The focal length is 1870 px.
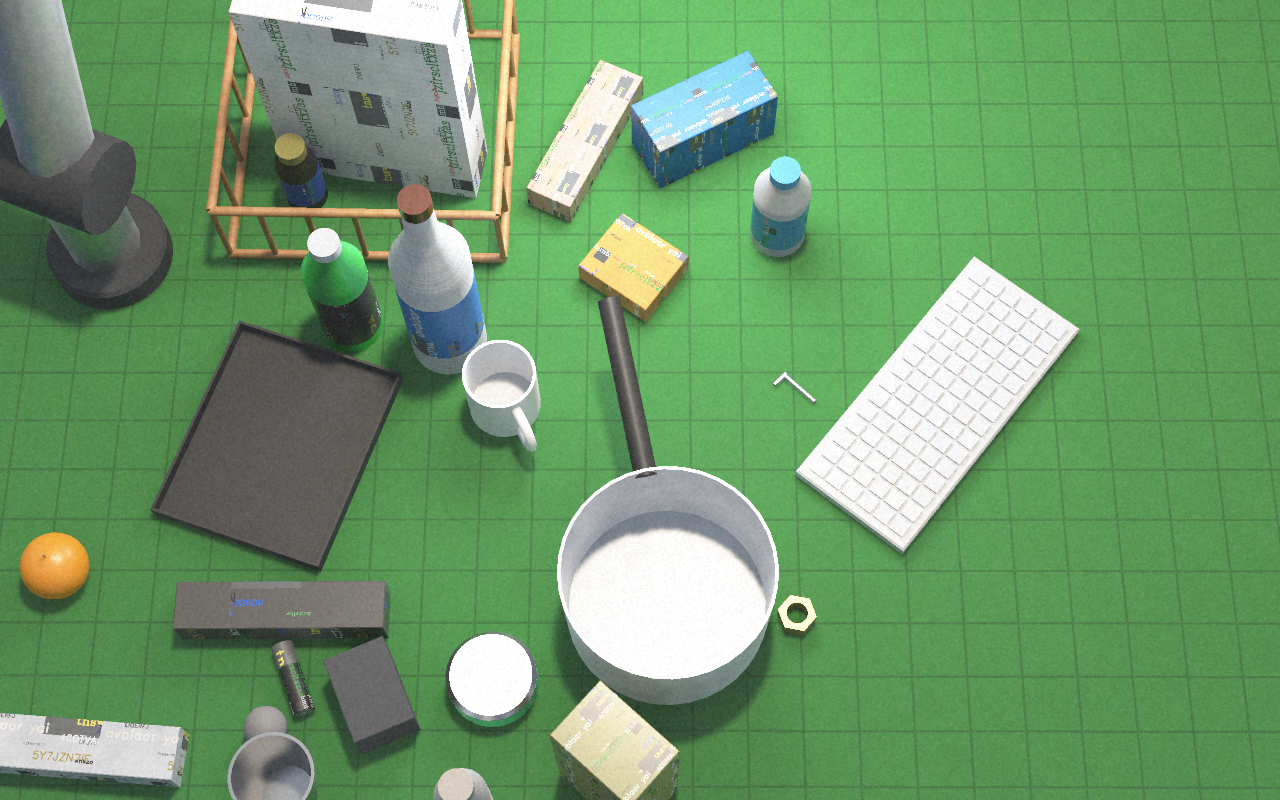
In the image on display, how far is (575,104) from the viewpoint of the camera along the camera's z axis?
6.427 feet

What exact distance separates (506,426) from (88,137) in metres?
0.47

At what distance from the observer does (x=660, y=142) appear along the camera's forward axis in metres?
1.89

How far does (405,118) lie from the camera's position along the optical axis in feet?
5.99

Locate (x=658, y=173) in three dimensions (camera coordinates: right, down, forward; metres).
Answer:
(0.019, -0.234, 1.934)

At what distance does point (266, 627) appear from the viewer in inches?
68.79

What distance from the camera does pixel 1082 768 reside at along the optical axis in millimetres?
1730

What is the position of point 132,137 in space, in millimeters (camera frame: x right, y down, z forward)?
(-540, -279, 1989)

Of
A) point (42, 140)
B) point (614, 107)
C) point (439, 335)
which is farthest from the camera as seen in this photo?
point (614, 107)

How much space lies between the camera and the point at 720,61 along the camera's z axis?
2.02 metres

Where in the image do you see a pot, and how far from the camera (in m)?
[664,566], 1.802 m

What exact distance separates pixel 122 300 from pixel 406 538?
0.39m

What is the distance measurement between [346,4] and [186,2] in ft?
1.39

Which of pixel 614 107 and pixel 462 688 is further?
pixel 614 107

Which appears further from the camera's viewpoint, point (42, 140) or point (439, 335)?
point (439, 335)

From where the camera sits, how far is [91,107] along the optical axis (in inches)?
78.87

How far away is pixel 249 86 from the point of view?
2.00m

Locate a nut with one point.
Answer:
(801, 605)

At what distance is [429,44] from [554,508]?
0.46m
